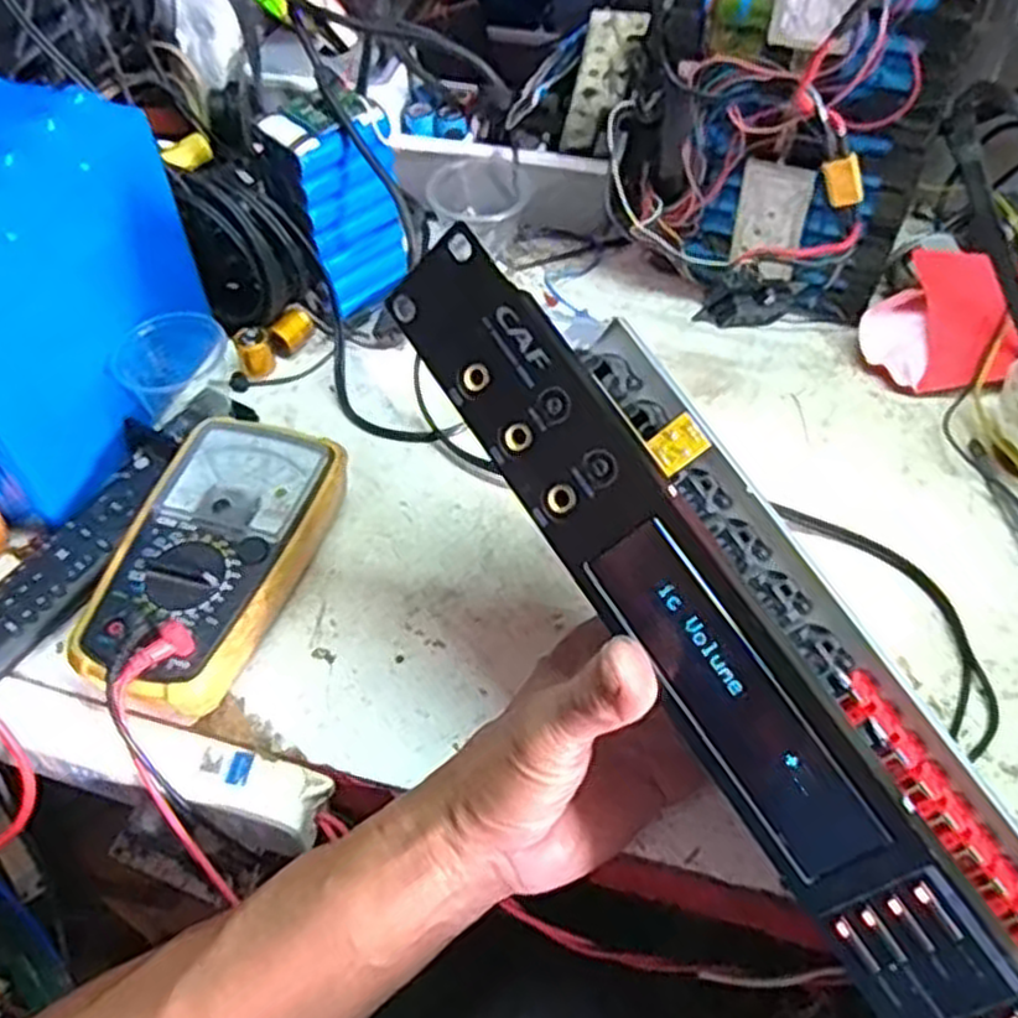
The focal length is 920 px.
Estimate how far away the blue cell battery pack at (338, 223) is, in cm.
58.8
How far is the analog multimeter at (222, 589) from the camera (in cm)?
47.6
